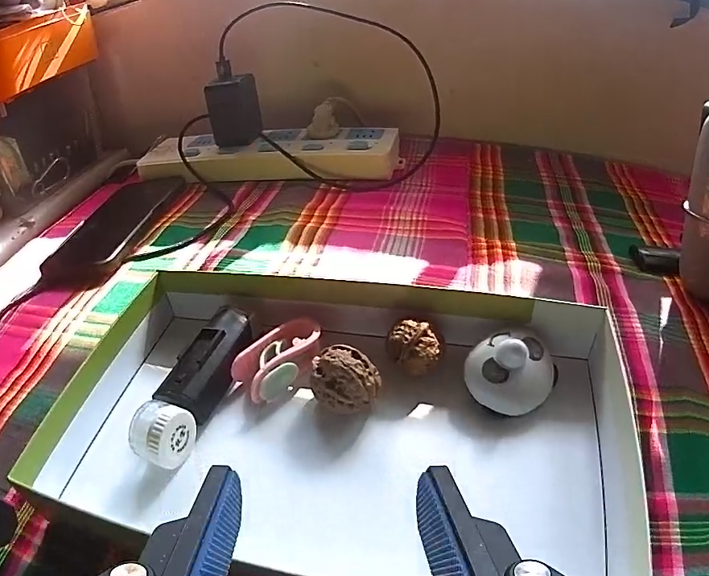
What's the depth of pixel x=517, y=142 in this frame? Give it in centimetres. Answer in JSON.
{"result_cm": 50}
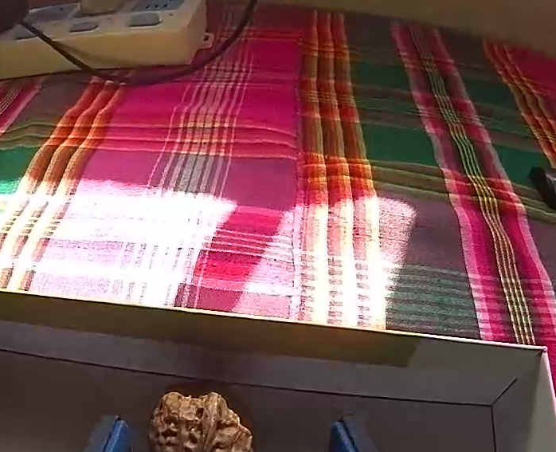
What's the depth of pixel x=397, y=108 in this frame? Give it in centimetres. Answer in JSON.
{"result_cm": 27}
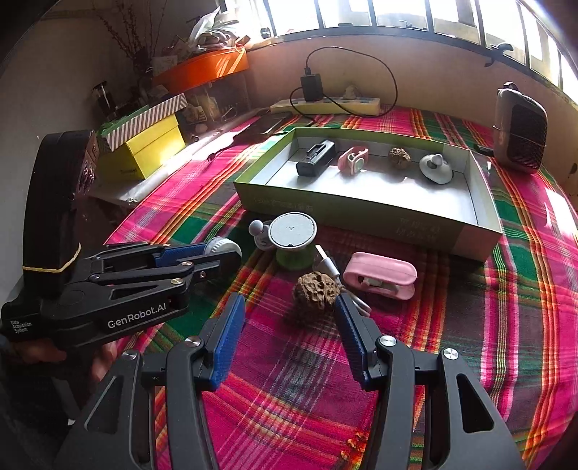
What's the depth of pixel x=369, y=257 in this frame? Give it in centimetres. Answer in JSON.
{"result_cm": 14}
